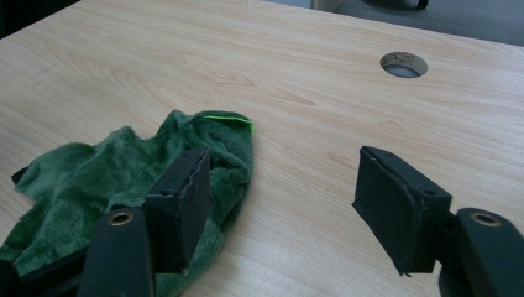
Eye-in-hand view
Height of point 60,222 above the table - 30 millimeters
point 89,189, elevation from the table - 27 millimeters
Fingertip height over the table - 94 millimeters
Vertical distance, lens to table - 187 millimeters
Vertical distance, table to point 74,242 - 25 millimeters
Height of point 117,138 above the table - 22 millimeters
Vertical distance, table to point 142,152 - 18 millimeters
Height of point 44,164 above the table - 32 millimeters
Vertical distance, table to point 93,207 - 25 millimeters
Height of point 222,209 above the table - 36 millimeters
